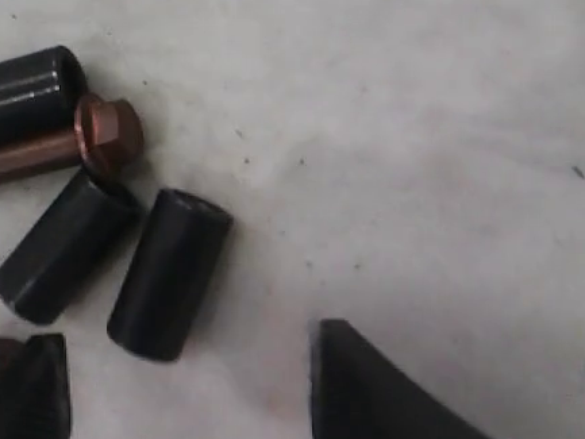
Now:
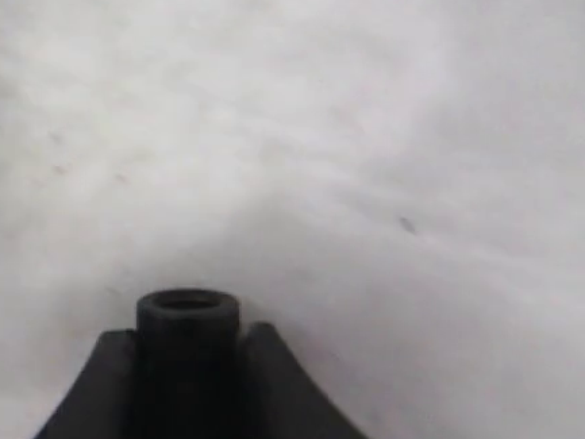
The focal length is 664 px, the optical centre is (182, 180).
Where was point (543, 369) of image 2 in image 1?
out of view
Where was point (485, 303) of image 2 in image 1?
out of view
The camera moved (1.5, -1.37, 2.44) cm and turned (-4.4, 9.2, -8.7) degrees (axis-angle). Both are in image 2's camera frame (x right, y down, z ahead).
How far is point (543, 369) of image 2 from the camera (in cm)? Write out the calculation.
In image 1: out of view, so can't triangulate
Depth ≈ 12.7 cm
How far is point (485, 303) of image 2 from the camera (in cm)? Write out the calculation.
In image 1: out of view, so can't triangulate
Depth ≈ 12.6 cm
